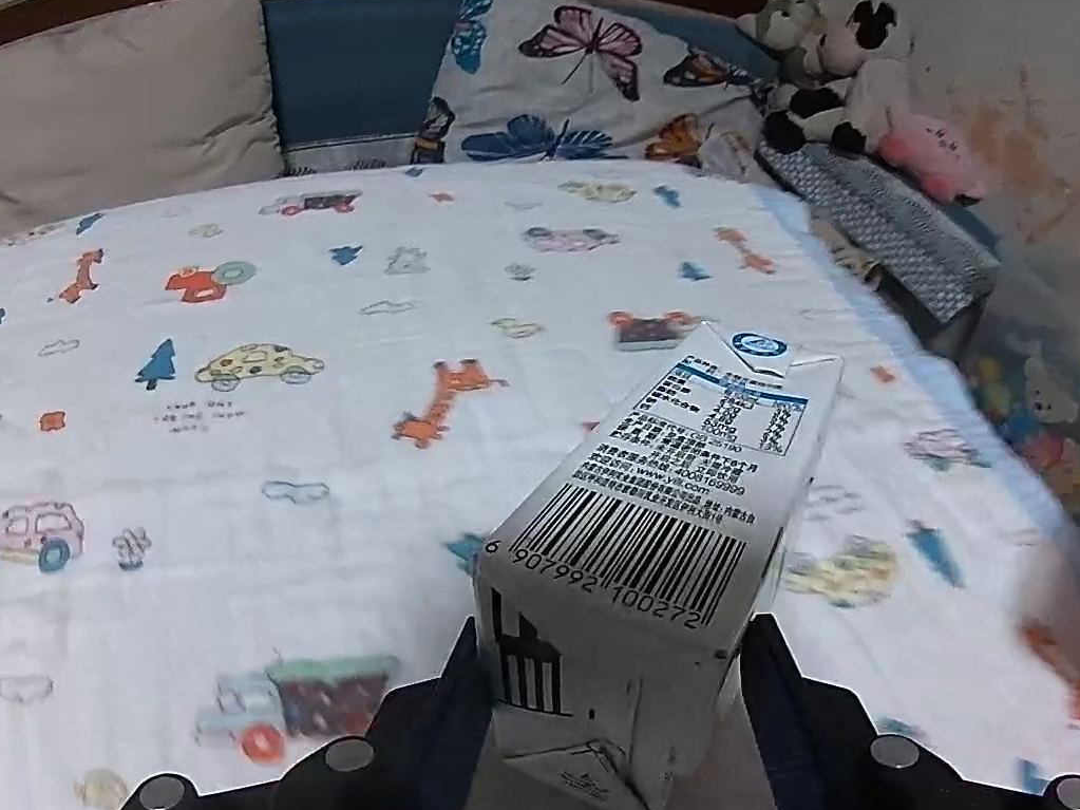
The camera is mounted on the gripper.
Q1. How wide is the white carton where the fingers would close on it?
Options: 4.7 in | 2.8 in | 1.7 in | 1.0 in
A1. 1.7 in

Q2. The white cartoon-print blanket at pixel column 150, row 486 or the white carton: which one is farther away from the camera?
Options: the white carton | the white cartoon-print blanket
A2. the white cartoon-print blanket

